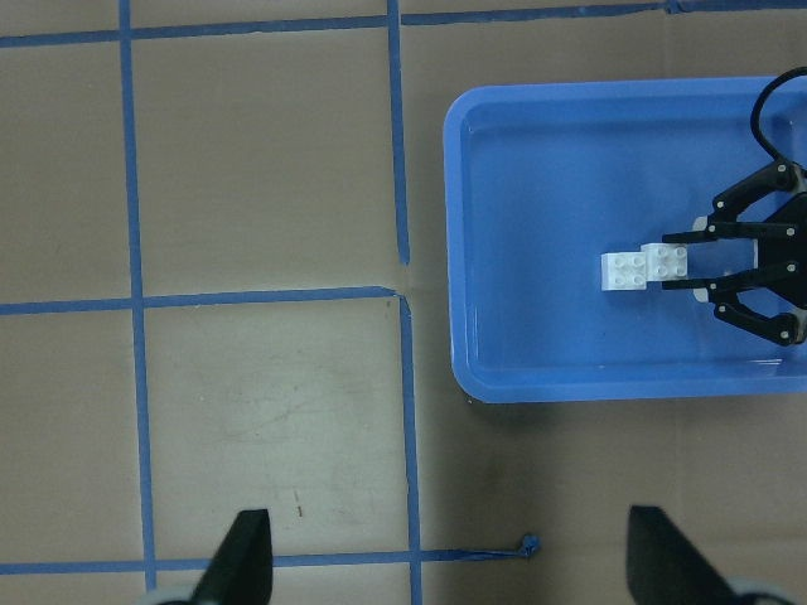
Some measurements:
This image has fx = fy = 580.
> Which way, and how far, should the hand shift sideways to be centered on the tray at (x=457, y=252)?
1.2 inches right
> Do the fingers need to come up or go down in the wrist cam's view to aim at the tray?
Up
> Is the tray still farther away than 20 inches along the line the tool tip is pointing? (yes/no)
No
